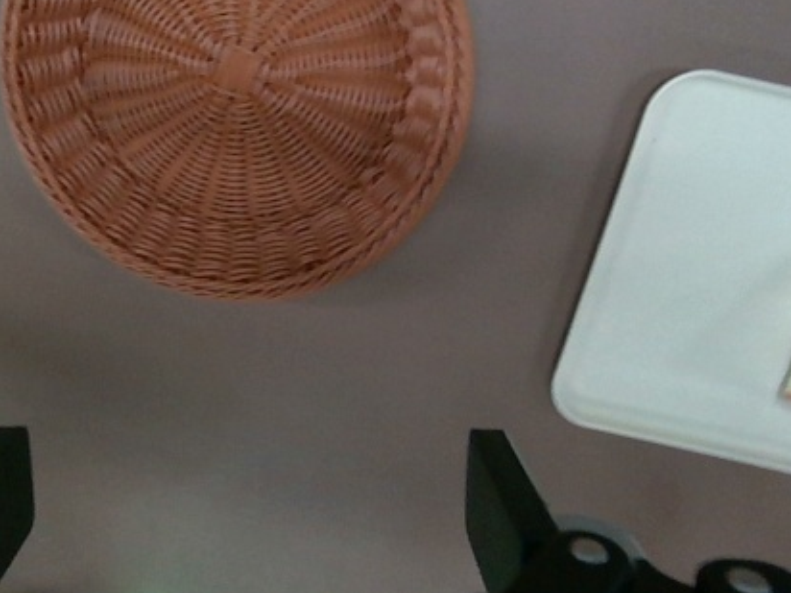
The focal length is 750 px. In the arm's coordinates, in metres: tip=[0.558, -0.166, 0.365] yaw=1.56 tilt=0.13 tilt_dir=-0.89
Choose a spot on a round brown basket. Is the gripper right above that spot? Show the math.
Round brown basket: pixel (239, 43)
Going straight down, the gripper lands at: (343, 149)
Gap right in the picture ≈ -0.068 m
Gap up in the picture ≈ 0.070 m
Picture right, in the arm's axes = (cos(yaw), sin(yaw)) = (cos(1.56), sin(1.56)) = (0.011, 1.000)
Picture up, in the arm's axes = (-sin(yaw), cos(yaw)) = (-1.000, 0.011)
Move = gap right × picture right + gap up × picture up = -0.068 × (0.011, 1.000) + 0.070 × (-1.000, 0.011) = (-0.071, -0.067) m
Target = tip + move = (0.558, -0.166) + (-0.071, -0.067) = (0.487, -0.233) m
Length of the move = √((-0.071)² + (-0.067)²) = 0.098 m
Lined up (within 0.02 m)? 0.098 ≥ 0.02, so no
